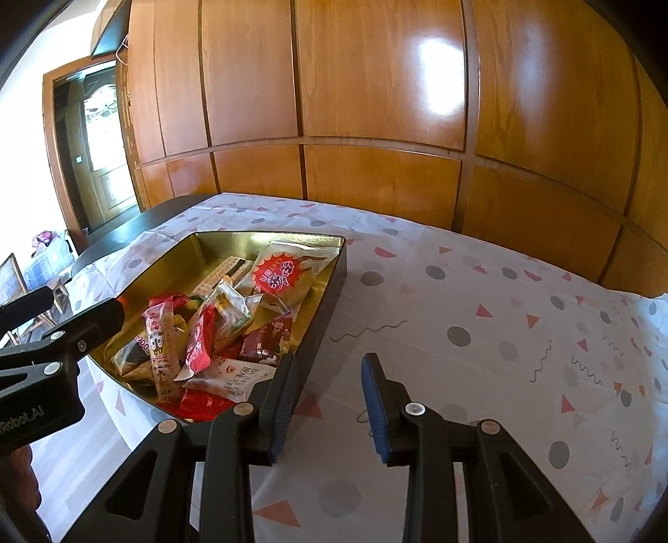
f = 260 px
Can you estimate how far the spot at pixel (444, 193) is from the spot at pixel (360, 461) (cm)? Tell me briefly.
Around 49.0 cm.
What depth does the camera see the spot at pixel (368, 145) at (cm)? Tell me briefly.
I'd estimate 48.2 cm.
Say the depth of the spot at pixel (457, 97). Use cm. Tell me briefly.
It's 32.5 cm away.
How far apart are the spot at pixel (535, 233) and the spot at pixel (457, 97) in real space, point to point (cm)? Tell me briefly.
Roughly 30.6 cm.
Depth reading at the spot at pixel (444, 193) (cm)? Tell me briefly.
I'd say 45.8 cm.
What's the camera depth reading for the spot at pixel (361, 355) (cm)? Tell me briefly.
Roughly 24.9 cm from the viewpoint.
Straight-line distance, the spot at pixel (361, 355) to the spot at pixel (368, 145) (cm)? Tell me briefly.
Approximately 44.6 cm.
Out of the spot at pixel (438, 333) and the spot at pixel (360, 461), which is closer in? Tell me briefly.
Pretty sure it's the spot at pixel (360, 461).
